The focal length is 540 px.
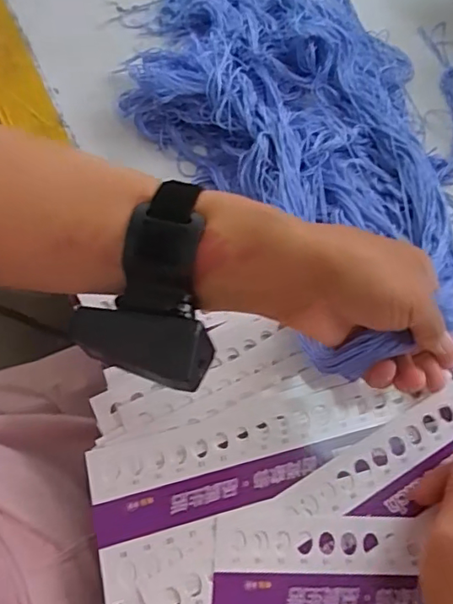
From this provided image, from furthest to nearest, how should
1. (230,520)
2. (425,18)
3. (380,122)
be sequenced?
1. (425,18)
2. (380,122)
3. (230,520)

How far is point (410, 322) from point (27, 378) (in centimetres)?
35.6

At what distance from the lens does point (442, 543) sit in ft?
0.895

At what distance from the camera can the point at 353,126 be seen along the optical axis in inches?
16.83

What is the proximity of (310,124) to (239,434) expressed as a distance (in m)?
0.250

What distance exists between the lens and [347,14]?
19.38 inches

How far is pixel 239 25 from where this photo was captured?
1.537ft

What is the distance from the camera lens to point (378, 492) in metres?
0.340

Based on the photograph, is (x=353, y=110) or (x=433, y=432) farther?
(x=353, y=110)

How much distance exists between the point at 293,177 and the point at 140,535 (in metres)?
0.259

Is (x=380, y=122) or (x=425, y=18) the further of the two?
(x=425, y=18)

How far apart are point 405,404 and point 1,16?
19.36 inches

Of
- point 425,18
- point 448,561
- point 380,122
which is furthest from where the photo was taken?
point 425,18

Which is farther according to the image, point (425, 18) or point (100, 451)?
point (425, 18)

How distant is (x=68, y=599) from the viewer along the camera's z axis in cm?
34.7

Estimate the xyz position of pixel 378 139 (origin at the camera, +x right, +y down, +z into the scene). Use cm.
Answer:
(12.6, -13.4, 42.4)

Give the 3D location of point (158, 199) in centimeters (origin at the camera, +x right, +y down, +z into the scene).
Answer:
(-3.3, -5.2, 27.0)

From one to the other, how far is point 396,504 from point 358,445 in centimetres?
4.1

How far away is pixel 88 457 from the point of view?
0.348 m

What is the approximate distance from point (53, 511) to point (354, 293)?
24.7 centimetres

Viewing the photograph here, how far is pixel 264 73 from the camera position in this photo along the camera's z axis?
0.452 m

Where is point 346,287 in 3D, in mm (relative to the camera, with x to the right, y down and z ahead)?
(61, -8, 265)

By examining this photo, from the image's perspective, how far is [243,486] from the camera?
1.127ft
